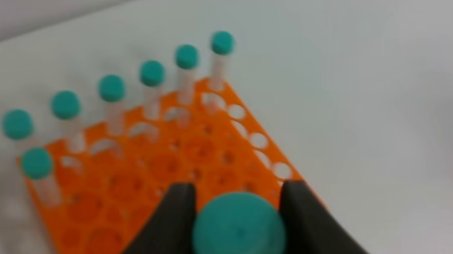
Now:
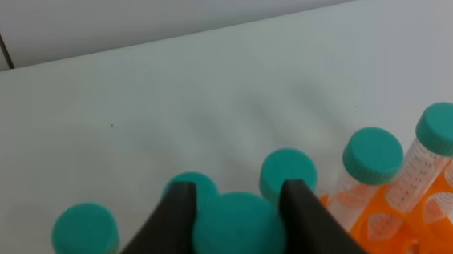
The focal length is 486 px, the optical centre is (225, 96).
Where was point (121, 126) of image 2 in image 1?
[28, 95]
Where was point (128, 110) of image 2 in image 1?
[31, 85]
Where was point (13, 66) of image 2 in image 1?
out of view
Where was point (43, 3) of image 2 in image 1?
out of view
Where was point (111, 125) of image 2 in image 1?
[21, 95]
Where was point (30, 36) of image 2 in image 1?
out of view
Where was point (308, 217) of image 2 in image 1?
on the gripper
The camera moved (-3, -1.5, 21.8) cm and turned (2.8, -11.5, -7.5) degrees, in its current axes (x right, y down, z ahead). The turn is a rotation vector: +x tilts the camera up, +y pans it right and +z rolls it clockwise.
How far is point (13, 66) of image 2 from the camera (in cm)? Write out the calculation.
Same point in image 1: out of view, so can't triangulate
Depth ~ 37.9 cm
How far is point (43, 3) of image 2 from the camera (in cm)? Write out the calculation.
Same point in image 1: out of view, so can't triangulate
Depth ~ 34.7 cm
